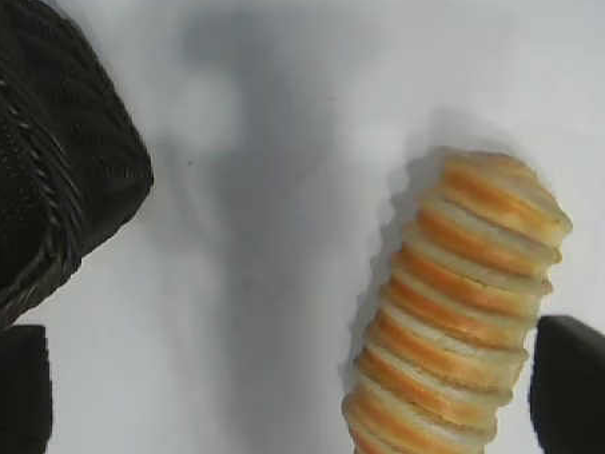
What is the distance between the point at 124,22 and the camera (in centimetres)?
36.2

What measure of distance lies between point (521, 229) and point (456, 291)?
0.110ft

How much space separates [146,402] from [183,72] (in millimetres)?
177

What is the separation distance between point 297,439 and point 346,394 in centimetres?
3.5

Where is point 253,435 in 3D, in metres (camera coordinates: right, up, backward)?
(-0.025, -0.103, -0.344)

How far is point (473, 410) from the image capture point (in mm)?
265

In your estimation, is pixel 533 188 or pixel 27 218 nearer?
pixel 533 188

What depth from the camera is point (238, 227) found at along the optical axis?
0.346m

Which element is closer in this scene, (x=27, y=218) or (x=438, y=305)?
(x=438, y=305)

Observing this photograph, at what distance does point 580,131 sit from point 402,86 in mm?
77

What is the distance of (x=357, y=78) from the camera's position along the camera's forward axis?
31.7 centimetres

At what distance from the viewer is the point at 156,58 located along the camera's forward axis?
357 mm

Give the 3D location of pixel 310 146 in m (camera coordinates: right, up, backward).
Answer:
(0.004, 0.039, -0.330)

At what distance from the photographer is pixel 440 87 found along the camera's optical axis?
30.3 centimetres

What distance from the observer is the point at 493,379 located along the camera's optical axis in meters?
0.265

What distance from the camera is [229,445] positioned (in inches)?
13.76

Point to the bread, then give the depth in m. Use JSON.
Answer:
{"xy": [453, 322], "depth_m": 0.260}
